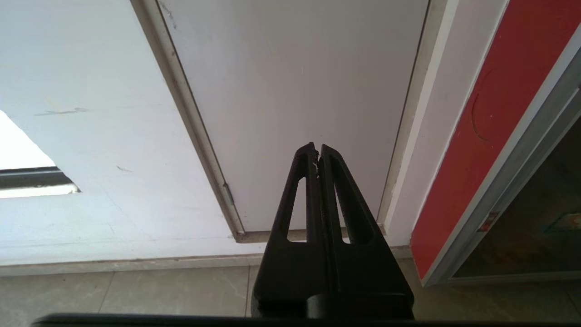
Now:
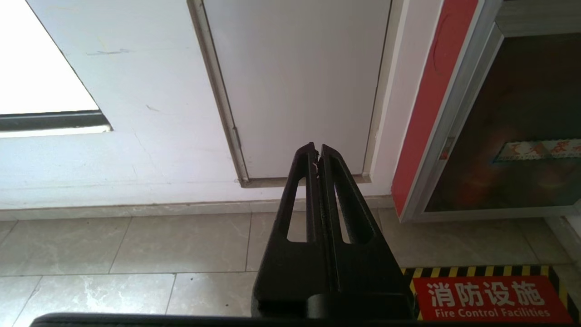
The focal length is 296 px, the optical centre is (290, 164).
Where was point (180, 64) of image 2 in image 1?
[152, 123]
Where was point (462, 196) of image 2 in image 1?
[500, 262]
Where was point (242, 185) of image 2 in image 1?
[237, 240]
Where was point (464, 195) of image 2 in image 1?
[502, 262]
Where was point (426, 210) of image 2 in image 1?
[456, 275]
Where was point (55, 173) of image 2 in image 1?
[19, 233]
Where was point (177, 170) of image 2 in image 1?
[161, 227]
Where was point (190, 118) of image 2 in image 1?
[171, 178]
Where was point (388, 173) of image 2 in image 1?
[407, 226]
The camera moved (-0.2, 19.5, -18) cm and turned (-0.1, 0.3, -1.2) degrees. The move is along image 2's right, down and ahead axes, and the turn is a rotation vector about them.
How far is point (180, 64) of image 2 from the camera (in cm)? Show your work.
In image 1: (152, 123)
Lens distortion: small
Without the rotation = (152, 123) rotated by (0.1, -0.3, 1.2) degrees = (151, 119)
Shift in y = 119 - 64 = 55 px
Pixels from centre = 119 - 164 = -45 px
Depth = (focal length × move down - pixels from centre × move ahead) / shift = (296 × 19.5 - (-45) × (-18)) / 55 = (5772 - 810) / 55 = 4962 / 55 = 90.2 cm
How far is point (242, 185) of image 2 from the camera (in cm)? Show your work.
In image 1: (237, 240)
Lens distortion: small
Without the rotation = (237, 240) rotated by (0.1, -0.3, 1.2) degrees = (234, 238)
Shift in y = 238 - 185 = 53 px
Pixels from centre = 238 - 164 = 74 px
Depth = (focal length × move down - pixels from centre × move ahead) / shift = (296 × 19.5 - 74 × (-18)) / 53 = (5772 - (-1332)) / 53 = 7104 / 53 = 134.0 cm
